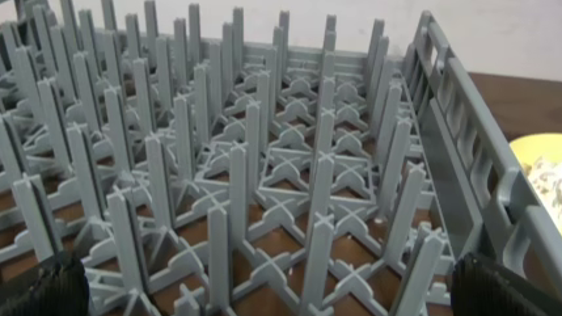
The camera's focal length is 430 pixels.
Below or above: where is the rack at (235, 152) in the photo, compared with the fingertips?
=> above
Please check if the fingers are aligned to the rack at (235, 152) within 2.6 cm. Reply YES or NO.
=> NO
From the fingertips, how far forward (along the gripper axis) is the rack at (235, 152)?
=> ~15.2 cm
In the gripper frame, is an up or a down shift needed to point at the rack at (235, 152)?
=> down
